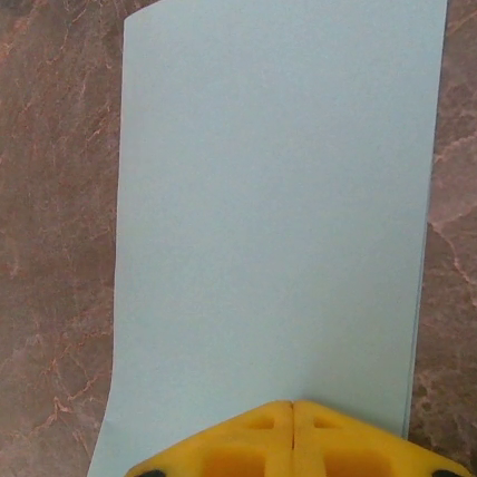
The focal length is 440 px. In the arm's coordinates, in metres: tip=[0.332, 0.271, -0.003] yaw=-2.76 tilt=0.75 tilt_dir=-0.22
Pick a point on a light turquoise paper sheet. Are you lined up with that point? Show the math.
Light turquoise paper sheet: at (272, 217)
Going straight down, the gripper lands at: (300, 423)
Gap right in the picture ≈ -0.006 m
Gap up in the picture ≈ 0.044 m
Picture right, in the arm's axes = (cos(yaw), sin(yaw)) = (cos(-2.76), sin(-2.76)) = (-0.928, -0.372)
Picture up, in the arm's axes = (-sin(yaw), cos(yaw)) = (0.372, -0.928)
Move = gap right × picture right + gap up × picture up = -0.006 × (-0.928, -0.372) + 0.044 × (0.372, -0.928) = (0.022, -0.039) m
Target = tip + move = (0.332, 0.271) + (0.022, -0.039) = (0.354, 0.232) m
Distance to move = √(0.022² + (-0.039)²) = 0.045 m
Lined up (within 0.02 m)? 0.045 ≥ 0.02, so no
